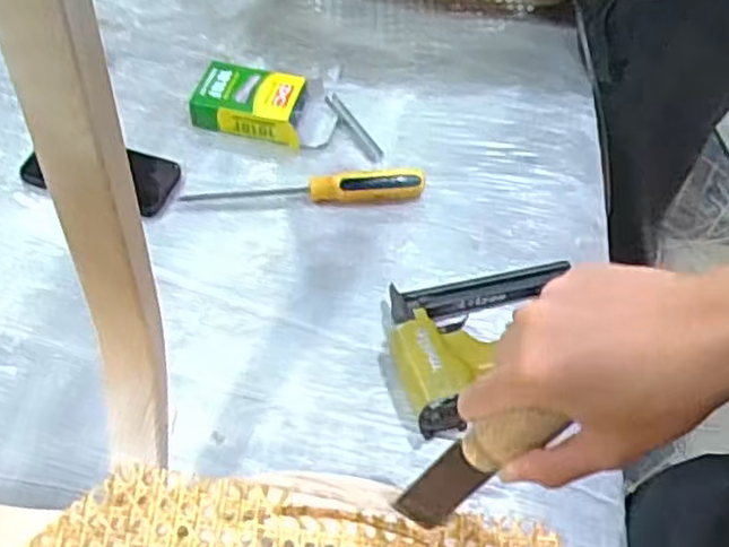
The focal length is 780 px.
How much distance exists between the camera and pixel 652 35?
0.873m

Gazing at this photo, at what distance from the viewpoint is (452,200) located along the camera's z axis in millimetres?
796

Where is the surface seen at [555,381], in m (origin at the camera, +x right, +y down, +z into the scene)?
(0.086, 0.049, 0.353)

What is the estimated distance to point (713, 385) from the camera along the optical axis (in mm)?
339

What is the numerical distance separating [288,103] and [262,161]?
2.69 inches

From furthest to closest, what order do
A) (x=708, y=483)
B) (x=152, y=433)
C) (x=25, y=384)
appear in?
(x=25, y=384) → (x=708, y=483) → (x=152, y=433)

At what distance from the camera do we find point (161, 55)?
2.885 feet

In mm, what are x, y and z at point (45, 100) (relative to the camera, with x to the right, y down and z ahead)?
(-126, -69, 310)

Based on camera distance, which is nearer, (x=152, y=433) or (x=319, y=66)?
(x=152, y=433)

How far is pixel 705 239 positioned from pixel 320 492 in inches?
62.29

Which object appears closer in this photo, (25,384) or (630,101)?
(25,384)

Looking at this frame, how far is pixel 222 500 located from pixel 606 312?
270 millimetres

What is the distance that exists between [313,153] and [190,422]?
0.327 metres

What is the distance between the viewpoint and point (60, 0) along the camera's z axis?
27.8 centimetres

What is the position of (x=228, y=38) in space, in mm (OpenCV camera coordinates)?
(-155, -268, 894)

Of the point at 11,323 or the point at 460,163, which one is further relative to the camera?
the point at 460,163

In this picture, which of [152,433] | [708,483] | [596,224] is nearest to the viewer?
[152,433]

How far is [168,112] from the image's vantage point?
852 millimetres

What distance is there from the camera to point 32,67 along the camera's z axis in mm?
299

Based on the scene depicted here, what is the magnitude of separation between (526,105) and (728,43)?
0.792ft

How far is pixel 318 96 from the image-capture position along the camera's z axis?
865 mm

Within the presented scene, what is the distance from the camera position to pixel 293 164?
0.805 m

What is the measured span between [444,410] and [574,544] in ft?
0.473
